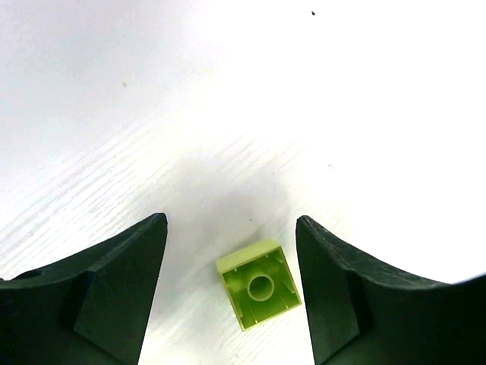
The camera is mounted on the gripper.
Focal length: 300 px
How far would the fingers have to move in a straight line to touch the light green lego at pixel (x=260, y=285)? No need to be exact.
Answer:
34 mm
